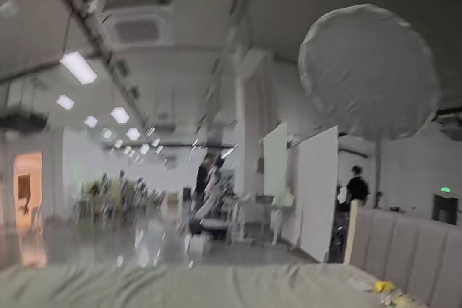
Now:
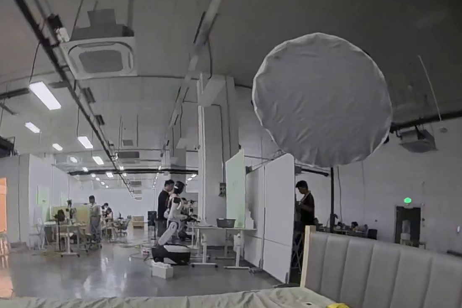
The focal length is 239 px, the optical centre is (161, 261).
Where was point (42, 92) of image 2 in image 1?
[76, 64]
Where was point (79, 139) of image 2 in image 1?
[113, 113]
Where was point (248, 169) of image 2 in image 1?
[289, 144]
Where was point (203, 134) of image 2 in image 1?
[242, 108]
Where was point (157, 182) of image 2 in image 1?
[193, 157]
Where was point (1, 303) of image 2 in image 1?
[38, 272]
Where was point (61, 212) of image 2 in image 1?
[95, 187]
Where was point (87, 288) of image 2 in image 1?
[120, 263]
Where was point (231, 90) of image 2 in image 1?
[269, 64]
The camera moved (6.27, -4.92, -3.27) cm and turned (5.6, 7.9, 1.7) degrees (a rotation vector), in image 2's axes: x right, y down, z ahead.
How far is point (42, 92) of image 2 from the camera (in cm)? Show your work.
Match in image 1: (76, 64)
Lens distortion: too large to triangulate
Depth ~ 339.6 cm
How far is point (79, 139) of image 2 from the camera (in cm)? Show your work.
Match in image 1: (113, 113)
Lens distortion: too large to triangulate
Depth ~ 667.8 cm
